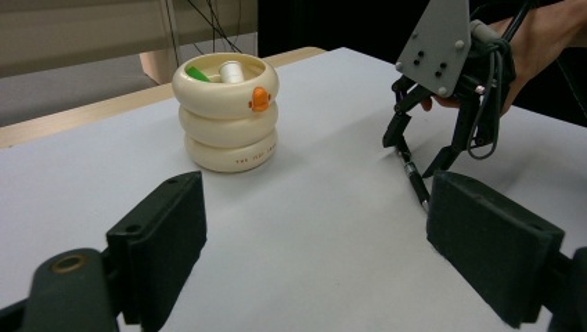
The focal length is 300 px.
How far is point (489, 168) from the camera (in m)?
0.357
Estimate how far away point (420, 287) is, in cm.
23.0
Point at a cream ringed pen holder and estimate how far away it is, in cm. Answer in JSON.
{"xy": [224, 85], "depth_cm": 26.1}
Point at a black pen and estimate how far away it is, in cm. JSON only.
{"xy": [402, 150], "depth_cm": 35.8}
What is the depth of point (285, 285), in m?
0.225
